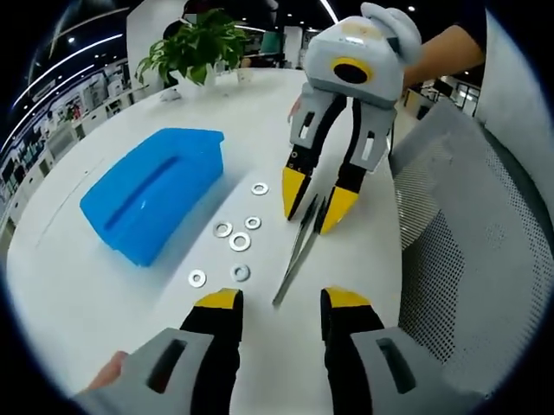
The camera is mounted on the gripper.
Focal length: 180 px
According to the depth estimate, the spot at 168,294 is 120 mm from the camera.
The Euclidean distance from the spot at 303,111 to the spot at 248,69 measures 656 mm.
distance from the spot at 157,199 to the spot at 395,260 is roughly 226 mm
